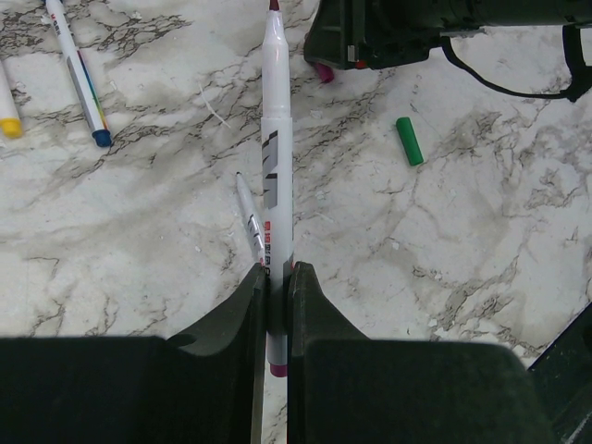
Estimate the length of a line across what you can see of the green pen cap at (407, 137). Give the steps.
Physical span ~ 4.3 cm
Endpoints: (401, 118), (417, 165)
Apparent span = sqrt((417 - 401)**2 + (165 - 118)**2) = 50 px
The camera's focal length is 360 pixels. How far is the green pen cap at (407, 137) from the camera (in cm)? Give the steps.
Depth = focal length * physical span / apparent span = 360 * 4.3 / 50 = 31.0 cm
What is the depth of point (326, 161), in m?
0.28
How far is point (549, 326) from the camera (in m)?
0.33
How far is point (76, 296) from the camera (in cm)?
20.7
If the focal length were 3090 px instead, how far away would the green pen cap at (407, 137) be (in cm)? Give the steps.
Depth = focal length * physical span / apparent span = 3090 * 4.3 / 50 = 265.7 cm
